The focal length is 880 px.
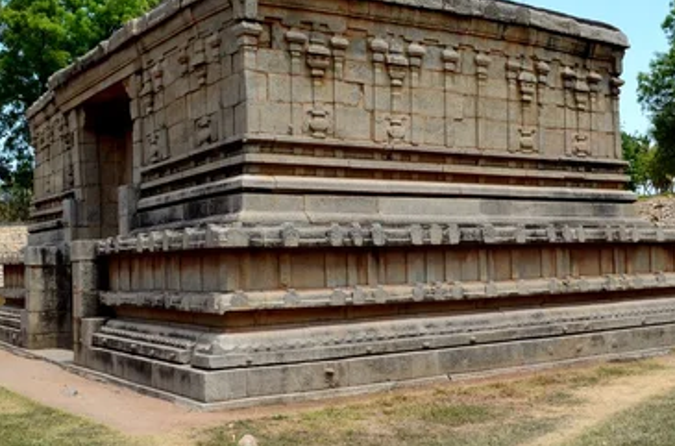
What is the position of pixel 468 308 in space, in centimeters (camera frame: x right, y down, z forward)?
(177, 114, 1182)

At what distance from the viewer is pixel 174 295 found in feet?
35.4

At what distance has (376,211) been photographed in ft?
38.8

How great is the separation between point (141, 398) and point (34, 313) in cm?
662

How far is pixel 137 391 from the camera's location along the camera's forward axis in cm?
1062

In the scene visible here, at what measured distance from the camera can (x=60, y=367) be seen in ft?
44.4

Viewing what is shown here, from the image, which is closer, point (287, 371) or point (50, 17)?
point (287, 371)

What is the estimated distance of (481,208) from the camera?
12956 millimetres

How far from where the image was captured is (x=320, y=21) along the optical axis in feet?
37.8

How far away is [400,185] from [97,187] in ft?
25.1

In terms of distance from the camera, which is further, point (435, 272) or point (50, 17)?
point (50, 17)

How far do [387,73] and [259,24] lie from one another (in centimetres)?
201

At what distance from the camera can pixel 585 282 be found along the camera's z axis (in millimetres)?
13065

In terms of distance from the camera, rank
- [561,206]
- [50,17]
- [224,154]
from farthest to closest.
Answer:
[50,17]
[561,206]
[224,154]

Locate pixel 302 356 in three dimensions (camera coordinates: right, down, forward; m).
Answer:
(-0.39, 1.50, 9.92)

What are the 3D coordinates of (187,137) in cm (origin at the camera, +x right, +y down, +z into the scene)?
(-212, -121, 1247)

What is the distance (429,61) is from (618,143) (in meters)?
4.40

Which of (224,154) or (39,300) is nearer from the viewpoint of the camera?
(224,154)

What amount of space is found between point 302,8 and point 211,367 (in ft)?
15.9

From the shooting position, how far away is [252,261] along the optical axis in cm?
1000

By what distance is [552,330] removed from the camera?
482 inches

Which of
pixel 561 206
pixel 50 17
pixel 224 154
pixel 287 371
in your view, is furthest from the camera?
pixel 50 17

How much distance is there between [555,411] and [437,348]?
243cm
